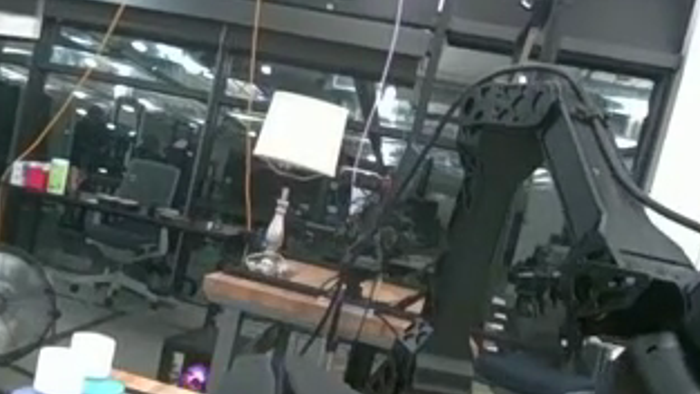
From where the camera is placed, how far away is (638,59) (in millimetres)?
4203

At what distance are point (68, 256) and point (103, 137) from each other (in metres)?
0.770

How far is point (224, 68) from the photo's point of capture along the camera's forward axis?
436.4 cm

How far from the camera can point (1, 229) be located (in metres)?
4.267

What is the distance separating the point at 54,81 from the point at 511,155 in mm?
4206

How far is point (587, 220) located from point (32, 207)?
4289 mm

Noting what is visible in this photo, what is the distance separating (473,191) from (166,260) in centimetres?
362.7

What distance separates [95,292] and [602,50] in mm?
3167

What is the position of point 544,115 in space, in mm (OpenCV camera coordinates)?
(157, -66, 648)

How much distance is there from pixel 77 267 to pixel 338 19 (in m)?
2.164

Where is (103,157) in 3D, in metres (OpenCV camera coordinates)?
(-1.526, -0.247, 4.341)

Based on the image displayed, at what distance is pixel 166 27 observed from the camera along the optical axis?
4.365 metres

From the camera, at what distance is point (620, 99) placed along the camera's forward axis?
411.8 centimetres

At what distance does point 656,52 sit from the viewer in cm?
419.5

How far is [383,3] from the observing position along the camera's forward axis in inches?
171.47

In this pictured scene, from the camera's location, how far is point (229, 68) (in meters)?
4.366

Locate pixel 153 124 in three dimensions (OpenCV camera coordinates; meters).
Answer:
(-1.215, -0.447, 4.368)

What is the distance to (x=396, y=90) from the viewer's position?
434.9cm
